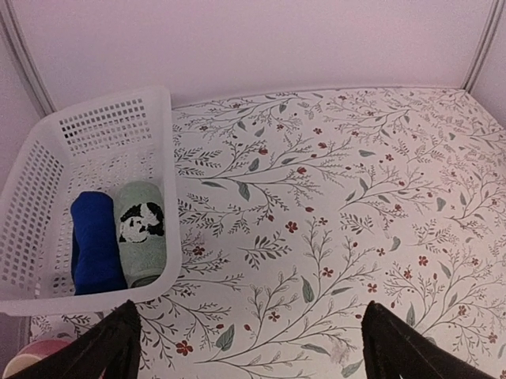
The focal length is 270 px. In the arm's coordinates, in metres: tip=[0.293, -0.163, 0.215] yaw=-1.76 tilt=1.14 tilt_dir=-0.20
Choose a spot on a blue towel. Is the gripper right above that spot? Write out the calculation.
Blue towel: at (96, 264)
Going straight down, the gripper lands at: (249, 355)
Offset right in the image: about -0.166 m
Offset up in the image: about 0.074 m
Image right, in the arm's axes = (cos(yaw), sin(yaw)) = (cos(-1.76), sin(-1.76)) = (-0.188, -0.982)
Image up, in the arm's axes = (-sin(yaw), cos(yaw)) = (0.982, -0.188)
Move = offset right * image right + offset up * image up = -0.166 * (-0.188, -0.982) + 0.074 * (0.982, -0.188) = (0.104, 0.149) m
Target = tip + move = (0.293, -0.163) + (0.104, 0.149) = (0.397, -0.014) m
Length of the move = sqrt(0.104^2 + 0.149^2) = 0.182 m
Lined up (within 0.02 m)? 0.182 >= 0.02, so no
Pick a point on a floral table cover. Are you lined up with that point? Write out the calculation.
Floral table cover: at (329, 201)
Going straight down, the gripper lands at: (249, 355)
Offset right in the image: about 0.117 m
Offset up in the image: about 0.207 m
Image right, in the arm's axes = (cos(yaw), sin(yaw)) = (cos(-1.76), sin(-1.76)) = (-0.188, -0.982)
Image up, in the arm's axes = (-sin(yaw), cos(yaw)) = (0.982, -0.188)
Move = offset right * image right + offset up * image up = 0.117 * (-0.188, -0.982) + 0.207 * (0.982, -0.188) = (0.181, -0.154) m
Target = tip + move = (0.293, -0.163) + (0.181, -0.154) = (0.474, -0.317) m
Length of the move = sqrt(0.181^2 + (-0.154)^2) = 0.238 m
Lined up (within 0.02 m)? 0.238 >= 0.02, so no
